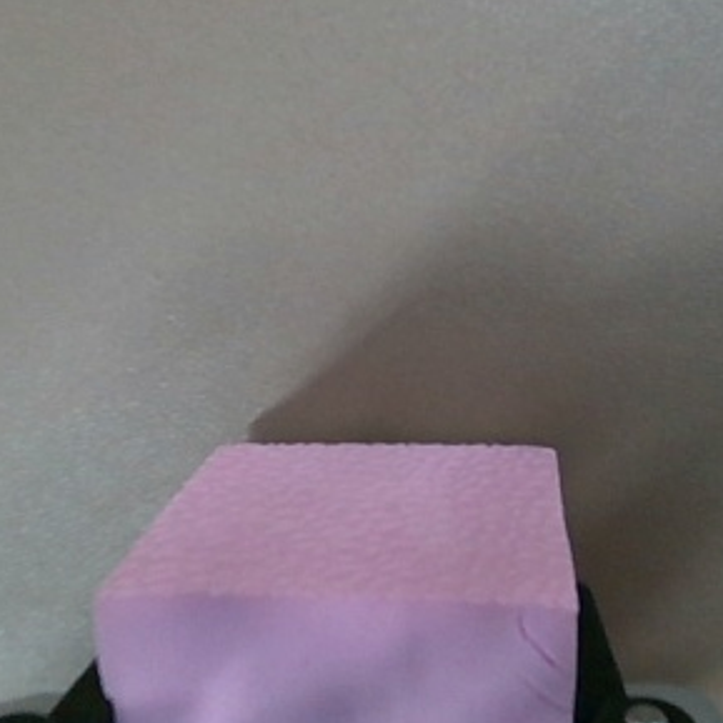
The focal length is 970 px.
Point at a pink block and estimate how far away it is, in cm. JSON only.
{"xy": [338, 624], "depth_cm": 11.6}
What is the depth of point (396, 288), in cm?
17.1
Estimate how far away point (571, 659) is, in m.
0.115
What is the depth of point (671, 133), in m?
0.160
